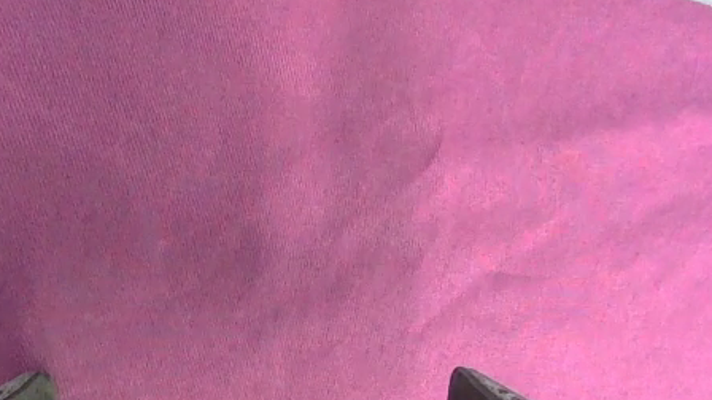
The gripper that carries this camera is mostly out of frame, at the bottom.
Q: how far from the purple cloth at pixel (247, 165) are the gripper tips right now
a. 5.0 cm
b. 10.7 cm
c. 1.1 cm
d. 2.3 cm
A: a
